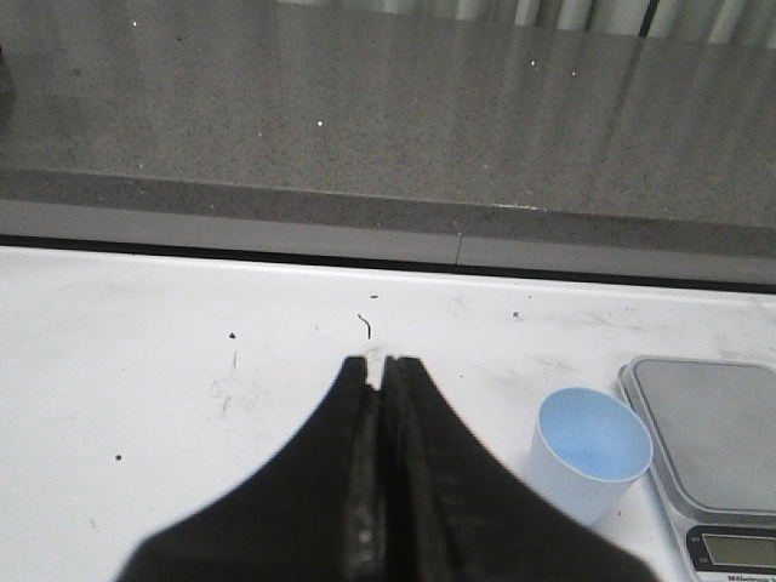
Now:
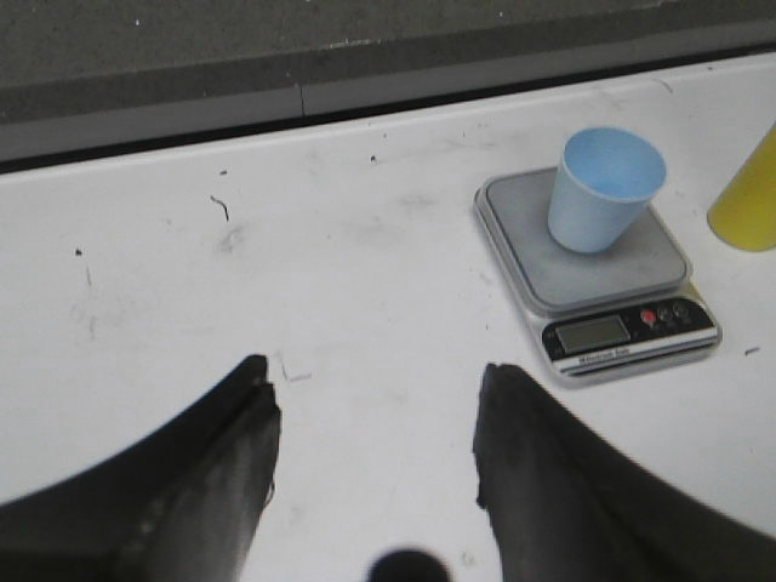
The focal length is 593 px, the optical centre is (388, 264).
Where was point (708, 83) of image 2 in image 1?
out of view
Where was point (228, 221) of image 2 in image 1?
[369, 339]
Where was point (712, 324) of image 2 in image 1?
out of view
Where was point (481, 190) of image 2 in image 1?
[629, 366]
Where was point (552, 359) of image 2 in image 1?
[695, 568]
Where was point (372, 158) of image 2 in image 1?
[515, 314]
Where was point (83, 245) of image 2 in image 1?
[237, 331]
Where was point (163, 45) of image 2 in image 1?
[355, 178]
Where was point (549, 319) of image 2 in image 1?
[696, 521]
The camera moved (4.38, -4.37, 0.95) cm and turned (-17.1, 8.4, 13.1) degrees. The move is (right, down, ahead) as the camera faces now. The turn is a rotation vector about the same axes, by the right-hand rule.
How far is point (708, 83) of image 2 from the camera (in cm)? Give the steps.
In image 1: out of view, so can't triangulate
Estimated depth ≈ 68.3 cm
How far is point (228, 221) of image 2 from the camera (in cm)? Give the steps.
In image 1: (369, 339)
Lens distortion: small
Corrected for the turn = (369, 339) rotated by (17.1, -8.4, -13.1) degrees = (278, 174)
Shift in x = 278 - 228 = 50 px
Pixels from centre = 278 - 388 = -110 px
Depth = (focal length × move right - pixels from centre × move ahead) / shift = (593 × 4.38 - (-110) × 0.95) / 50 = (2597.34 - (-104.5)) / 50 = 2701.84 / 50 = 54.0 cm
